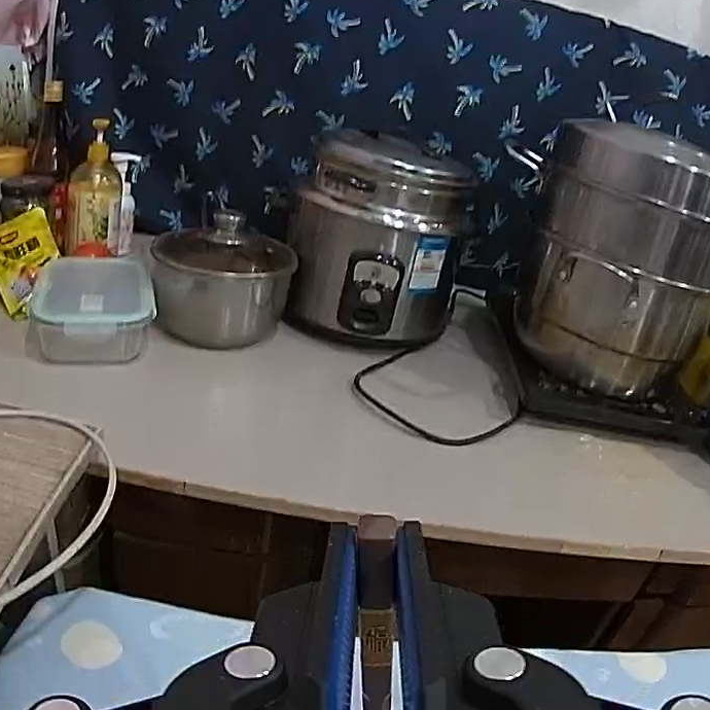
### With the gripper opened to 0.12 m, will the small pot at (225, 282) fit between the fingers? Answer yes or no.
No

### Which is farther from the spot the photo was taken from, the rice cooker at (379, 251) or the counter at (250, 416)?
rice cooker

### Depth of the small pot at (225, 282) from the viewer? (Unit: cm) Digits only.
72.4

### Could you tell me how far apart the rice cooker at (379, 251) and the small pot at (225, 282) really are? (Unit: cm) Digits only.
18.9

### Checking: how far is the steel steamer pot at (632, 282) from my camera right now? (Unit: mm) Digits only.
676

